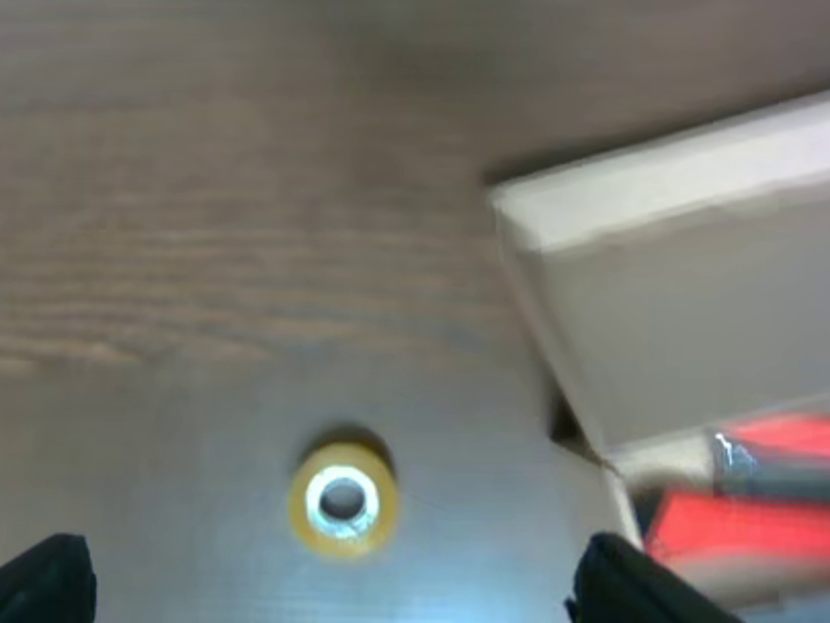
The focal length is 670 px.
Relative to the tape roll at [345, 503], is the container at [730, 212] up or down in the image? up
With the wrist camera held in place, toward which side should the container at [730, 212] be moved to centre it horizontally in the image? left
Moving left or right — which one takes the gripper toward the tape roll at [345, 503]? right
